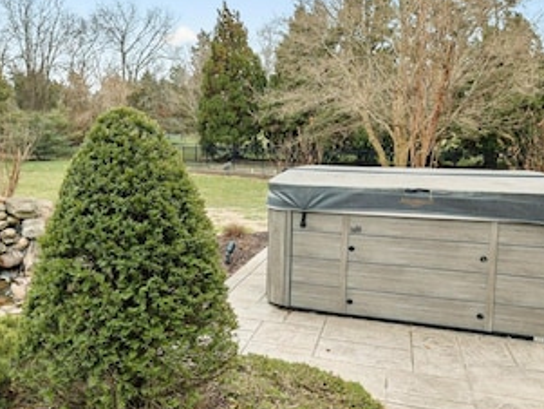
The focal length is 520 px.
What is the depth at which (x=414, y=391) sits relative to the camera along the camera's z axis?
10.6ft

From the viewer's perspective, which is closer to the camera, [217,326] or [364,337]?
[217,326]

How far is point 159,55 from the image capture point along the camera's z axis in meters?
30.6

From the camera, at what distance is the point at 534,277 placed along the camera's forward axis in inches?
162

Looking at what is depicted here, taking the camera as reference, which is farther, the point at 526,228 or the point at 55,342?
the point at 526,228

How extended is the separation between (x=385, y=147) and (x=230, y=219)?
404 inches

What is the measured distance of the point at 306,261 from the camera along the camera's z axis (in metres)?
4.45

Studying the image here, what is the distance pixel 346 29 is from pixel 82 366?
14069 mm

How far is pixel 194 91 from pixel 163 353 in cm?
2517

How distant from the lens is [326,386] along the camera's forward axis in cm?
304

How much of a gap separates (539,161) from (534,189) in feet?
21.1

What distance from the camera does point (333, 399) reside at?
290 centimetres

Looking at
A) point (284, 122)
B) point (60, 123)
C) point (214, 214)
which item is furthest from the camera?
point (60, 123)

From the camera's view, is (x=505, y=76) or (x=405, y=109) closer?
(x=405, y=109)

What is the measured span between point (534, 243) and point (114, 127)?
10.6ft

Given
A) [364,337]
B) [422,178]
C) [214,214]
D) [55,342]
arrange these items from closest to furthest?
1. [55,342]
2. [364,337]
3. [422,178]
4. [214,214]

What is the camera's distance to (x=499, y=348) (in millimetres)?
4016

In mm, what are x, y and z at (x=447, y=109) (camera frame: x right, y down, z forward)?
(3581, -2048, 12068)

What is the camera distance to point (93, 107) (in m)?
26.6

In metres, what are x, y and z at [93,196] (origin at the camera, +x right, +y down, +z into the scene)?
(-0.66, -0.03, 1.85)

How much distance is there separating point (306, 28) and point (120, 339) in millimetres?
14954

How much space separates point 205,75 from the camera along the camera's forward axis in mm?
21180

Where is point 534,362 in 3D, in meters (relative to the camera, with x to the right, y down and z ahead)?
(1.61, 1.00, 3.80)
